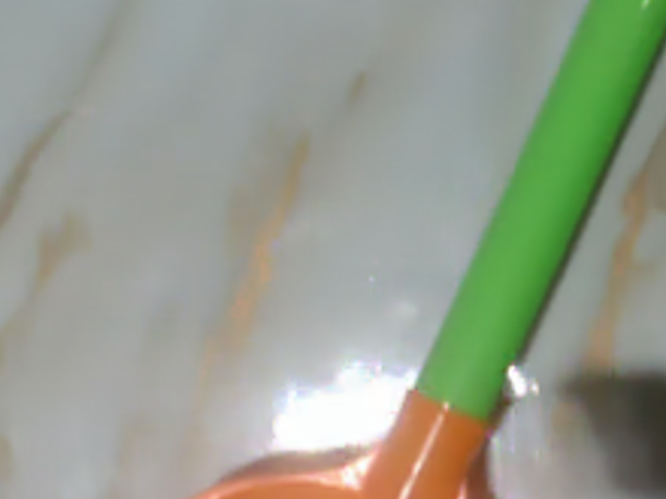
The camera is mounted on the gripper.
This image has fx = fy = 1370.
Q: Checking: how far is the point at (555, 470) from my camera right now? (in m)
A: Roughly 0.340 meters.
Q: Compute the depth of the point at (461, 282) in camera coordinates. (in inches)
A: Roughly 12.6 inches.
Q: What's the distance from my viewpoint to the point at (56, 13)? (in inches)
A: Roughly 14.2 inches.
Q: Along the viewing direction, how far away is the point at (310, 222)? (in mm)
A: Roughly 351 millimeters.
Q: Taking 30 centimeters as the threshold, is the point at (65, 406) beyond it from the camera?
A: Yep.
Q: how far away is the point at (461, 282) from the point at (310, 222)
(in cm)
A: Roughly 4.9 centimeters.
